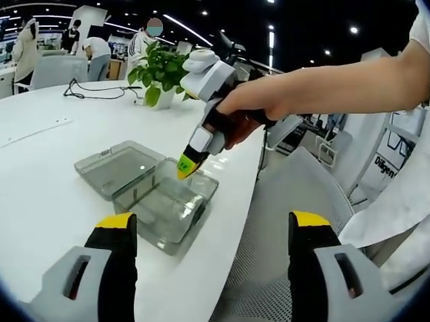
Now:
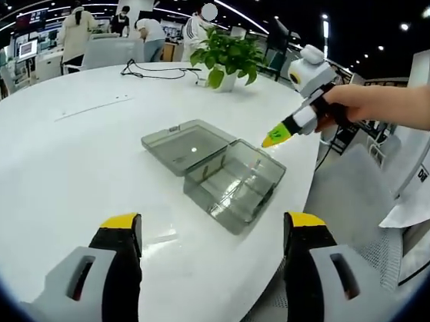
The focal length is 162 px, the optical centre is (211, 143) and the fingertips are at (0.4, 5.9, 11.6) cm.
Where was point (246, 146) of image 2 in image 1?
[175, 164]
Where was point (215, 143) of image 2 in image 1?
[146, 163]
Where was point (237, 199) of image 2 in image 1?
[170, 219]
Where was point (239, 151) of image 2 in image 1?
[169, 170]
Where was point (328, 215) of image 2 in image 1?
[279, 222]
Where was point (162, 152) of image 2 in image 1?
[94, 177]
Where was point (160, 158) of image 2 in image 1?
[91, 184]
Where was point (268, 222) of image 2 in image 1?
[206, 240]
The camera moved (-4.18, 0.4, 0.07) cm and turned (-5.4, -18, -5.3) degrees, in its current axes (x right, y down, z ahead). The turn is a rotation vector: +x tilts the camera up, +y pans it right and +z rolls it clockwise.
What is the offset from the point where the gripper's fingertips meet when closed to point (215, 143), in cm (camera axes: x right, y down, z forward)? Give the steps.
Match in image 1: (146, 163)
Lens distortion: too large to triangulate
Depth by eye ≈ 33.3 cm
Right of the camera ≈ 0.7 cm
Down from the camera ≈ -0.1 cm
Offset = (right, down, depth) - fingertips = (0.7, -0.1, 33.3) - (0.4, 5.9, 11.6) = (0.3, -6.0, 21.7) cm
Between the fingers? no
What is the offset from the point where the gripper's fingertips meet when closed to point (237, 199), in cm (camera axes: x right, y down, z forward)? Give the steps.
Match in image 1: (170, 219)
Lens distortion: too large to triangulate
Depth by eye ≈ 25.7 cm
Right of the camera ≈ 4.3 cm
Down from the camera ≈ 9.3 cm
Offset = (right, down, depth) - fingertips = (4.3, 9.3, 25.7) - (0.4, 5.9, 11.6) = (3.9, 3.4, 14.1) cm
Between the fingers? no
